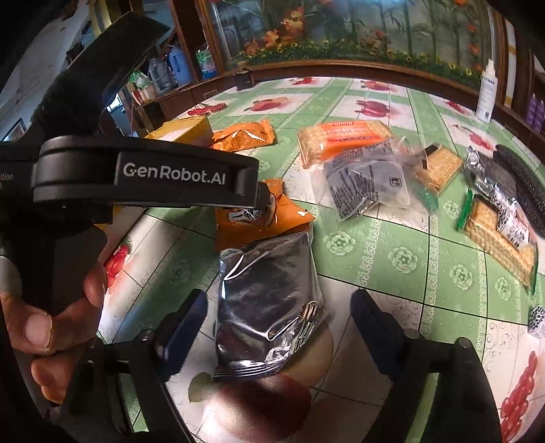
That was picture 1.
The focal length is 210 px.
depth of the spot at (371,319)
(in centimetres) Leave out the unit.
8.2
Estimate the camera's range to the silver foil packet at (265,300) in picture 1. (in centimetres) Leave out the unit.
10.6
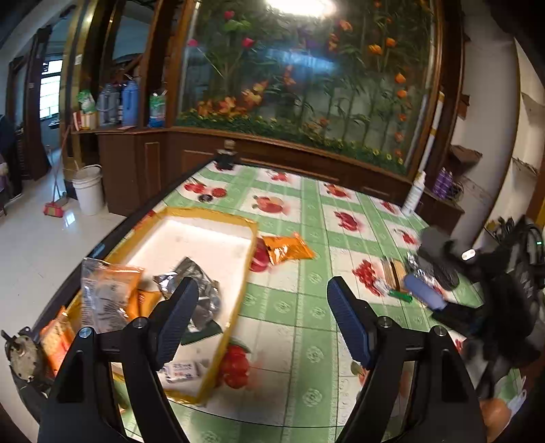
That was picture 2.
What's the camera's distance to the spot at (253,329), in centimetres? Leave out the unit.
23.8
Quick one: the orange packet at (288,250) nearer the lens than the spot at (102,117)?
Yes.
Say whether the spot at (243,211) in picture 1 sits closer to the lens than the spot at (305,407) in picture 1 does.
No.
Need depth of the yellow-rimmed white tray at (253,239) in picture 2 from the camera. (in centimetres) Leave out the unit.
32.9
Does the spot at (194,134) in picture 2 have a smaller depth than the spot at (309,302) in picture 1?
No.
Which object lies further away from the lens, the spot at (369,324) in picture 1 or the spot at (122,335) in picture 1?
spot at (122,335) in picture 1
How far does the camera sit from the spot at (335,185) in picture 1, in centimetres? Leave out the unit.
14.4
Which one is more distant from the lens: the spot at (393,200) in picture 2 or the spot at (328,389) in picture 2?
spot at (393,200) in picture 2
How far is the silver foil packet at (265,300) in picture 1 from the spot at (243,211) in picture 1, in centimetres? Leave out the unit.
7.1
